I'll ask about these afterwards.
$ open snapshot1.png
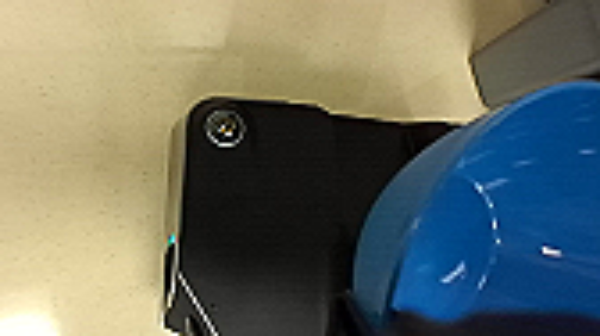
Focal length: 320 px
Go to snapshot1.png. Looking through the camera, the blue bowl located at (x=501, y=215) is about 179 millimetres away.
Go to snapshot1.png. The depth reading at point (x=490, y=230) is 181 millimetres.
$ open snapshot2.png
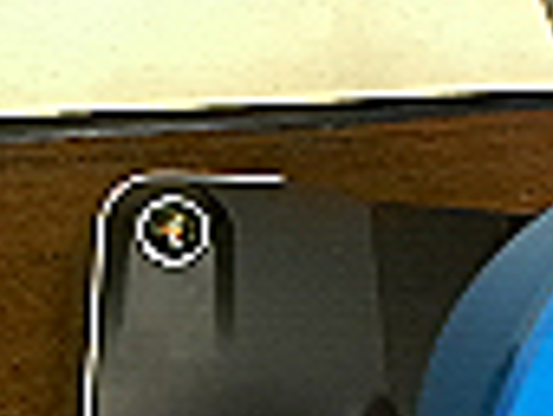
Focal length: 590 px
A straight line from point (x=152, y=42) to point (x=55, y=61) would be 205 millimetres long.
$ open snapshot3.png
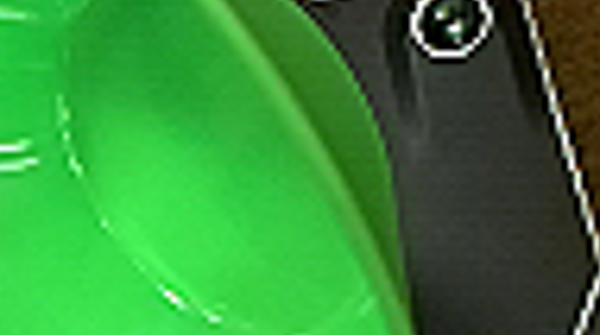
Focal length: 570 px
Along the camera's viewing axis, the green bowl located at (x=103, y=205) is 193 millimetres out.
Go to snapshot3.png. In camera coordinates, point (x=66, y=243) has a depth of 188 millimetres.
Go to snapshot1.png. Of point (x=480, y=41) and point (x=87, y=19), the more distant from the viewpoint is point (x=480, y=41).
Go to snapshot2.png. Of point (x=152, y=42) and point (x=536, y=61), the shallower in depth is point (x=152, y=42).
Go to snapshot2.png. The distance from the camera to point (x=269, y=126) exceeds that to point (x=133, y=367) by 389 millimetres.
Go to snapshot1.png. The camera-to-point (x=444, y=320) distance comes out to 171 millimetres.
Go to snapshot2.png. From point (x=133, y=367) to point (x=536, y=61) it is 817 millimetres.
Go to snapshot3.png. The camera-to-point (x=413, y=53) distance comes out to 460 millimetres.
